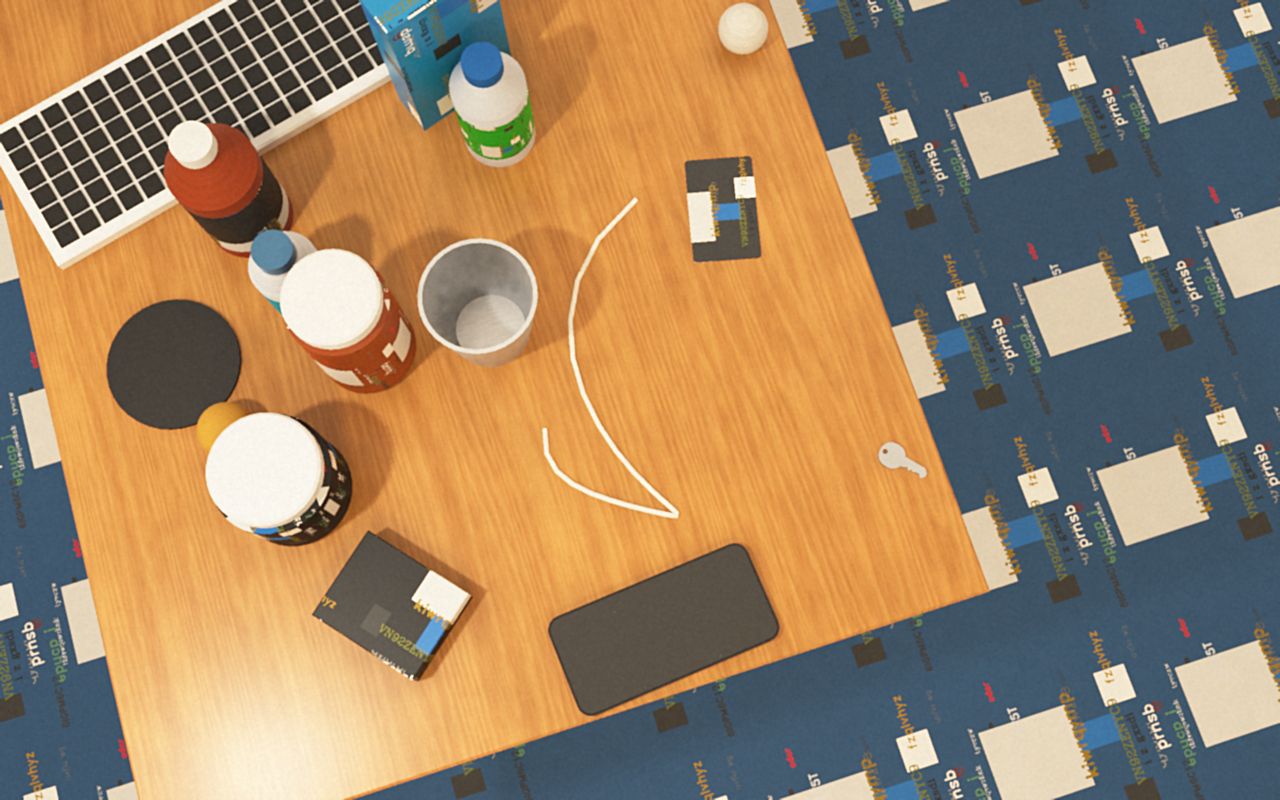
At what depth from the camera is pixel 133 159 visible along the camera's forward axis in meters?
1.101

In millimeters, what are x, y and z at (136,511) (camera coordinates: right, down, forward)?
(-381, 84, 1055)

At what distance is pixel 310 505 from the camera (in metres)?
0.969

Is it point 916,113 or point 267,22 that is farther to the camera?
point 916,113

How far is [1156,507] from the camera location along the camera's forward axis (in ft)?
6.425

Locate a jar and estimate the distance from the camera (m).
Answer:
(279,479), 0.961 m

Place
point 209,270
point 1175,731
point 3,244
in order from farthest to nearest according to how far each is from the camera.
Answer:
point 3,244, point 1175,731, point 209,270

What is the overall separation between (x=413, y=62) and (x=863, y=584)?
1.667 feet

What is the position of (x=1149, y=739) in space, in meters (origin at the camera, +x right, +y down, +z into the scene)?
(0.690, 0.460, 1.888)

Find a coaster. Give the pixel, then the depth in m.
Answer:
(173, 363), 1.076 m

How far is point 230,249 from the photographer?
42.66 inches

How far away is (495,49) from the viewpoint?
999mm

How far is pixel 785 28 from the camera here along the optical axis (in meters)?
2.127

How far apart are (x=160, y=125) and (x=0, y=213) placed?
111.6 centimetres

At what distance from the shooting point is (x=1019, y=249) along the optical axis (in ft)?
6.709

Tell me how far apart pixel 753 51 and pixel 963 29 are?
1119mm

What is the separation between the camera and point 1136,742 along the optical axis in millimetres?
1887

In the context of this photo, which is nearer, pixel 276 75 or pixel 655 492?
pixel 655 492

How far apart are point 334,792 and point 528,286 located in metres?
0.393
